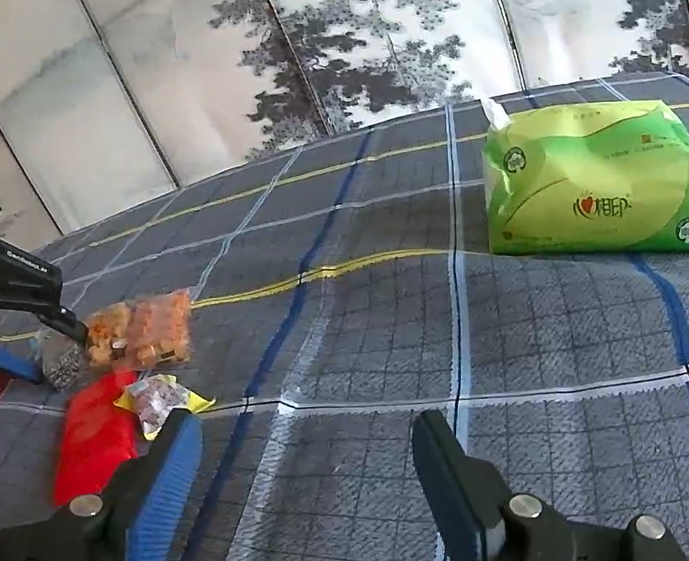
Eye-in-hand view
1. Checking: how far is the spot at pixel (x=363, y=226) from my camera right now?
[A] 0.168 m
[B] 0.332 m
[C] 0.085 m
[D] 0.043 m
B
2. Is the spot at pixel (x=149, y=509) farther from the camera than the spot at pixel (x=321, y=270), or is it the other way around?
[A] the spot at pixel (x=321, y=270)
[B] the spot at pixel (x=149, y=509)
A
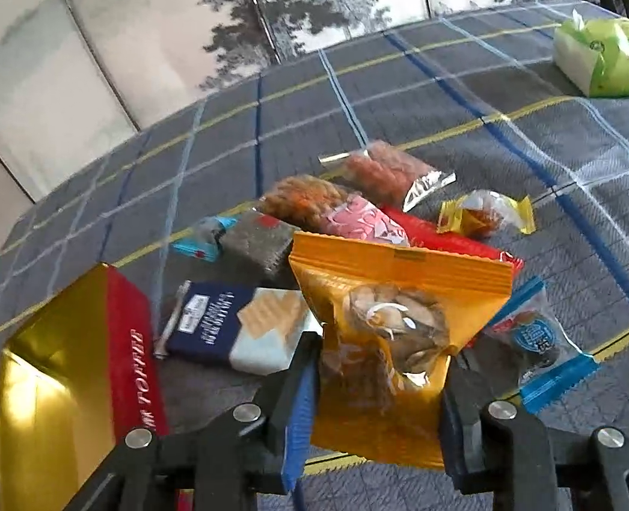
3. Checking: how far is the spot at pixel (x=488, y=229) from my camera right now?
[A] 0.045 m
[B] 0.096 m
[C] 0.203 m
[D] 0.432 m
C
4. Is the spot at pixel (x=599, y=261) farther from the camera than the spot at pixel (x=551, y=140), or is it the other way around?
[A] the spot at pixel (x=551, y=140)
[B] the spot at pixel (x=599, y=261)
A
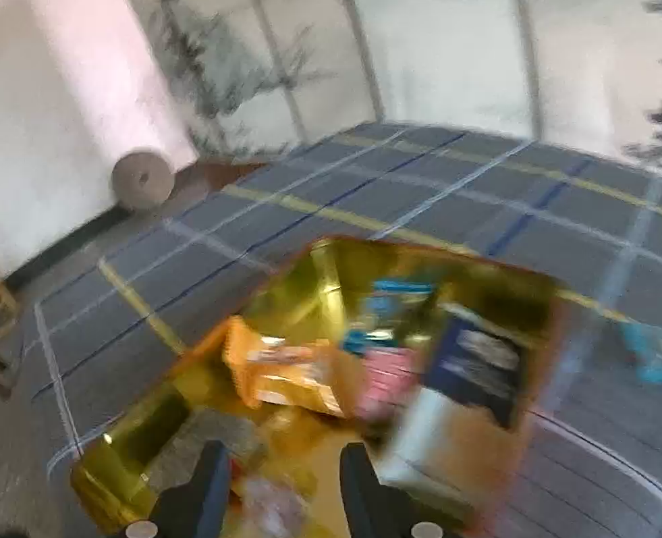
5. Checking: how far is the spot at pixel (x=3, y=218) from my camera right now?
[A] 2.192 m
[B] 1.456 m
A
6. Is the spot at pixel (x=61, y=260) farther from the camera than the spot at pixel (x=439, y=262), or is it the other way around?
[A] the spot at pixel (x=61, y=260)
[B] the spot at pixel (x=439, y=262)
A
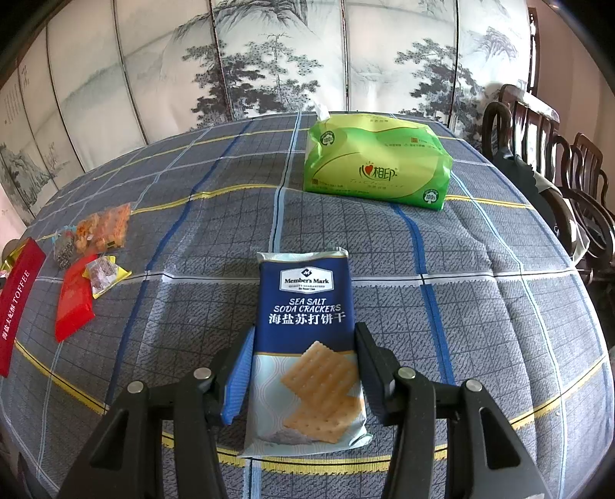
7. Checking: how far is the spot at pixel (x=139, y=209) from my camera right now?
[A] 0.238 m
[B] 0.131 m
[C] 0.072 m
A
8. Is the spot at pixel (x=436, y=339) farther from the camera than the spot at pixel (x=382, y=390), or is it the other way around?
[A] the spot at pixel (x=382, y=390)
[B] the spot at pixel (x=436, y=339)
B
